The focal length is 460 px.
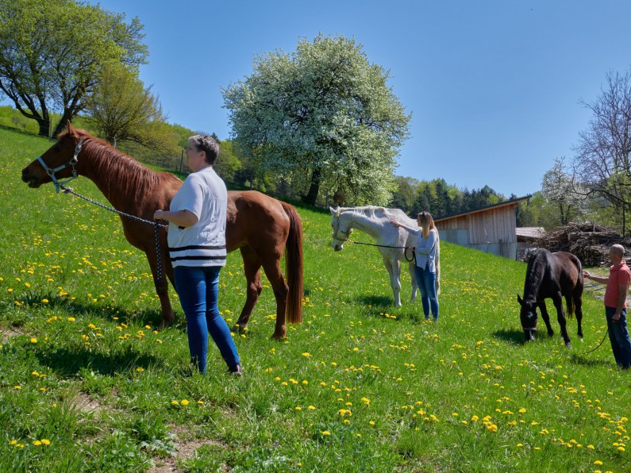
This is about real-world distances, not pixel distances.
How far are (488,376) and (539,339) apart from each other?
3909 millimetres

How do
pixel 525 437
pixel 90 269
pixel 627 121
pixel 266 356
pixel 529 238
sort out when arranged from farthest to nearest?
1. pixel 529 238
2. pixel 627 121
3. pixel 90 269
4. pixel 266 356
5. pixel 525 437

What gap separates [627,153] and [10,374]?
43.2m

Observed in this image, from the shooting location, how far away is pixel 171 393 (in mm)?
4463

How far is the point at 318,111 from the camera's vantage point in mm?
34651

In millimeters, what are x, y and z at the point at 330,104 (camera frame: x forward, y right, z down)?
(35518, 1232, -9906)

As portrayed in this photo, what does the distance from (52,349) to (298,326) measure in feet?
11.4

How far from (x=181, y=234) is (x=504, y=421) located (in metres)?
4.15

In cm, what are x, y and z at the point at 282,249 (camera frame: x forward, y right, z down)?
(698, -47, 20)

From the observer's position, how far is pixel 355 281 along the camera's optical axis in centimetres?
1284

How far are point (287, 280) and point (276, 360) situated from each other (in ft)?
5.12

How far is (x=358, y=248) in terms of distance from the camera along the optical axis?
19755mm

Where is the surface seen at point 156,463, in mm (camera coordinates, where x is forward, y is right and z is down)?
(3565, -1197, 1731)

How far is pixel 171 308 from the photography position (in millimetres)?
6780

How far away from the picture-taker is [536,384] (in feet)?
22.3

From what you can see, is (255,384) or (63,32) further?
(63,32)

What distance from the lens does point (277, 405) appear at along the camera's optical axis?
4.56 meters

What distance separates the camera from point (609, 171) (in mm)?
39250

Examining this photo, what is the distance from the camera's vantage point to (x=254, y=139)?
1418 inches

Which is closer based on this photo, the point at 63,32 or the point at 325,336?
the point at 325,336

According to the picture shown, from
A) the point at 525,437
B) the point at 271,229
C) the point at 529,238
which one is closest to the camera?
the point at 525,437

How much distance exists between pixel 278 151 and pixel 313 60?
764cm
